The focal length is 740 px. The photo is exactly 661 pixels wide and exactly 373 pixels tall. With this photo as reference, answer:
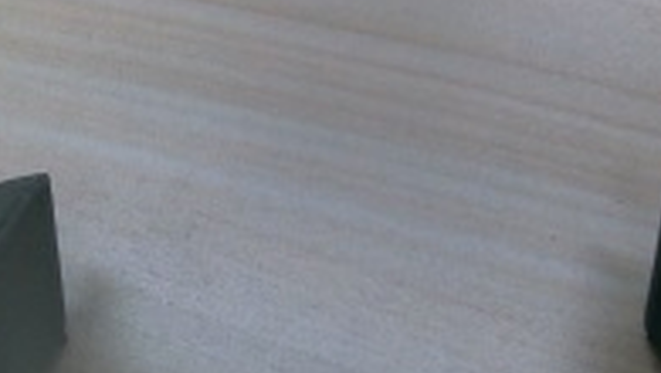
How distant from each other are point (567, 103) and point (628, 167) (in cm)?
1.4

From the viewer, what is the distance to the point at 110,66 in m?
0.12

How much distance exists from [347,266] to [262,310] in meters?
0.01

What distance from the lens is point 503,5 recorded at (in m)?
0.13

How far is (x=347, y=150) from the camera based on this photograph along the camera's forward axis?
11.5cm

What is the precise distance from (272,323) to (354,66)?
4.5 centimetres

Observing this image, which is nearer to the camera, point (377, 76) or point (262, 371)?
point (262, 371)

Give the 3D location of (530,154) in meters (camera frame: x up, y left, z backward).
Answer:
(0.005, -0.031, -0.116)

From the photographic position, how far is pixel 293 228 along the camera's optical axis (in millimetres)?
109

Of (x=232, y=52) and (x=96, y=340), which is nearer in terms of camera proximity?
(x=96, y=340)

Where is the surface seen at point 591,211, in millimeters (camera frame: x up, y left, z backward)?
(-4, -39, -112)

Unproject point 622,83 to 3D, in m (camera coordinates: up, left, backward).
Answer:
(0.017, -0.047, -0.123)

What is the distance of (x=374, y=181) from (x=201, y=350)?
0.04m

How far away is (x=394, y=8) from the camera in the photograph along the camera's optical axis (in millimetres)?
128

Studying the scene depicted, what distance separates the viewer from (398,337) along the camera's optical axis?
0.336 ft

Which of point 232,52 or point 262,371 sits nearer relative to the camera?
point 262,371

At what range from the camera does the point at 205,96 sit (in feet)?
0.39

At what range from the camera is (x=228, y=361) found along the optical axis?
100 mm

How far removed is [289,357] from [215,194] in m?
0.03

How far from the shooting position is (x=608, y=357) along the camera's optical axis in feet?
0.34

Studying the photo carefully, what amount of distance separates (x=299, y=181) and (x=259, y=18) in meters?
0.03
